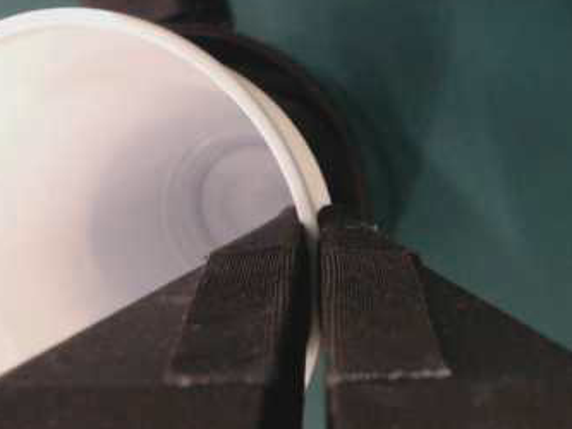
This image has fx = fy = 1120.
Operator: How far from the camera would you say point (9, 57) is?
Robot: 6.8 in
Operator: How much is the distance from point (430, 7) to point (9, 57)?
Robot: 4.7 in
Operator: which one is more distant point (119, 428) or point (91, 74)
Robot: point (91, 74)
